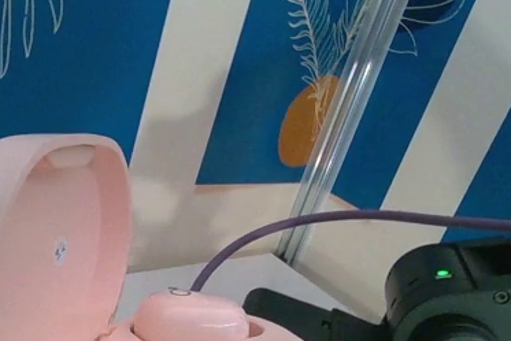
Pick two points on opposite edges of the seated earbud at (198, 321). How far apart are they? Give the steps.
Actual size ≈ 2.0 cm
Edge pixels: (133, 321), (247, 321)
Apparent size = 247 - 133 = 114 px
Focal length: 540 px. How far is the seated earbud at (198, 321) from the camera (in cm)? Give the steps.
Depth = focal length * actual size / apparent size = 540 * 2.0 / 114 = 9.5 cm
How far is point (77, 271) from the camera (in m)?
0.099
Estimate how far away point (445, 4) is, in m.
0.785
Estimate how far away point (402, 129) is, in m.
0.849
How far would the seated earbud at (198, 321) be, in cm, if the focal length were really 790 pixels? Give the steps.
Depth = focal length * actual size / apparent size = 790 * 2.0 / 114 = 13.9 cm
